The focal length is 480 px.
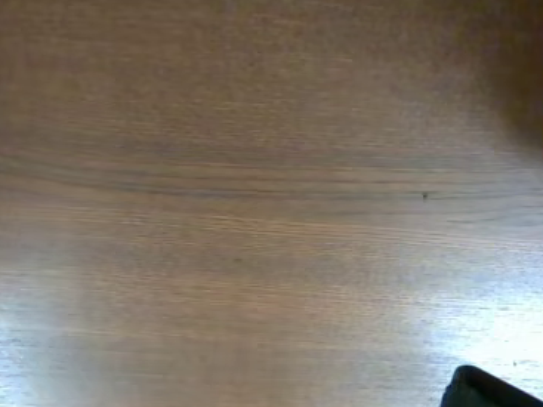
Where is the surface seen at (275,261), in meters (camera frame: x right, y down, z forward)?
(0.002, 0.039, 0.328)

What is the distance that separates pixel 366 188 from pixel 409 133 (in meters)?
0.04

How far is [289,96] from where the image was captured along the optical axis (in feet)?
0.98

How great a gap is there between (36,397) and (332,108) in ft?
0.99

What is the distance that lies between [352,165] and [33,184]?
20.7 centimetres

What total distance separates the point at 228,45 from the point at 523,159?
197 millimetres

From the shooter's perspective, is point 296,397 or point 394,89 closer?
point 394,89

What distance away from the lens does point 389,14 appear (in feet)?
0.95

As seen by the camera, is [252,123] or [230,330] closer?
[252,123]

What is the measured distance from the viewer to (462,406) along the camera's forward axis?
0.09 meters

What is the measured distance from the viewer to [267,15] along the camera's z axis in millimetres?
284

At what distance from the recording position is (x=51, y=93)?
11.18 inches

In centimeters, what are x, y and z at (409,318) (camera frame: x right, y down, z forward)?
(9.6, 8.2, 34.9)

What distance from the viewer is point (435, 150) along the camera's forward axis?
316 mm

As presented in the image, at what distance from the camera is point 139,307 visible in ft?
1.08

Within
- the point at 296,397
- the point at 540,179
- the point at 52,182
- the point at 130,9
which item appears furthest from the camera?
the point at 296,397

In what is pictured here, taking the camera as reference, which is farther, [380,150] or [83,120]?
[380,150]

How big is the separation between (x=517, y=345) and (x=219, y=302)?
0.22 m

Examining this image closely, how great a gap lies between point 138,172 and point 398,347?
0.22m

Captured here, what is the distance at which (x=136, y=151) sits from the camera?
0.980 ft

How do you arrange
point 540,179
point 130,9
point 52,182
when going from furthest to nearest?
point 540,179 > point 52,182 > point 130,9

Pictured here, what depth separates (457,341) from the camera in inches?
14.06

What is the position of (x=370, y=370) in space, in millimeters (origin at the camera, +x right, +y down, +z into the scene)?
(72, 123, 359)
